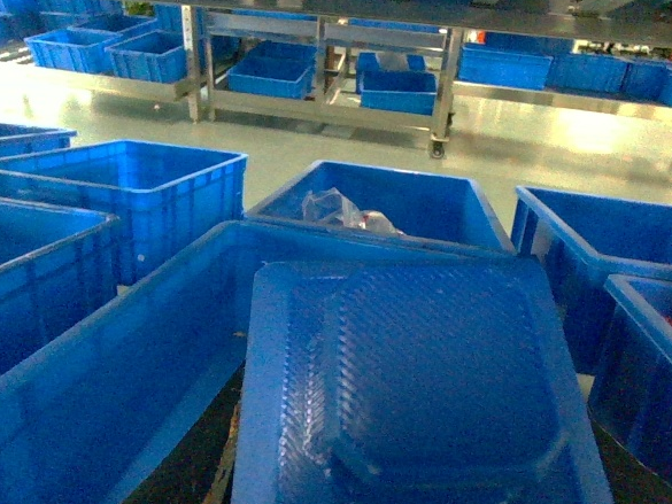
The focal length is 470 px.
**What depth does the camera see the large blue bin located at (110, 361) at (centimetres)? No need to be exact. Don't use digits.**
thirty-six centimetres

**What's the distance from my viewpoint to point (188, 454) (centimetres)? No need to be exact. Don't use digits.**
six centimetres

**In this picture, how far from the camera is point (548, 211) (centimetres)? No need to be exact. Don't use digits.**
seventy-five centimetres

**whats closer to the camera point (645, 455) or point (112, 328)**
point (112, 328)

